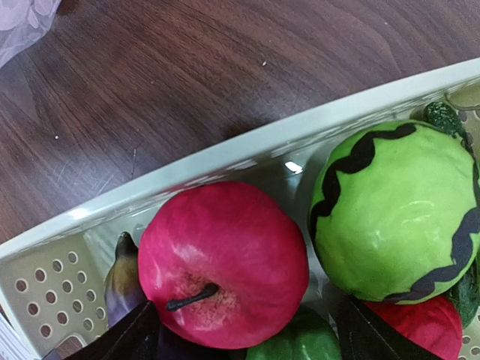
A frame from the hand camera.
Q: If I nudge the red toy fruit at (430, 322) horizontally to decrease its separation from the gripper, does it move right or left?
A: Left
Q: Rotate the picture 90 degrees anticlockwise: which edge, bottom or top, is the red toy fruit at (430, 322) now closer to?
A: Top
